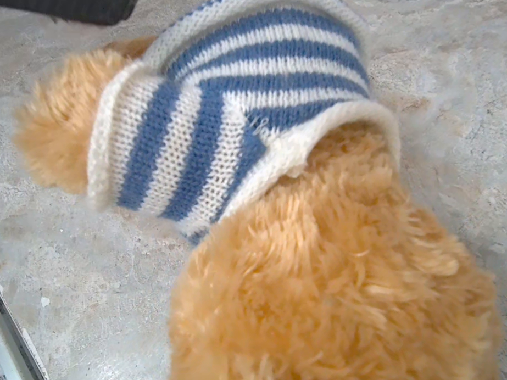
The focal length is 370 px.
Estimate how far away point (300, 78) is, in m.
0.13
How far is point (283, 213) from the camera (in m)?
0.11
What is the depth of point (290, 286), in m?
0.10
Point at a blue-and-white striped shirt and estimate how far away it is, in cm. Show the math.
Pixel: (239, 91)
Opposite edges: (185, 15), (260, 194)
Apparent span = √((260 − 185)² + (194 − 15)²) = 194 px
Physical span ≈ 6.6 cm
Distance from the camera = focal length × physical span / apparent span = 370 × 6.6 / 194 = 12.6 cm
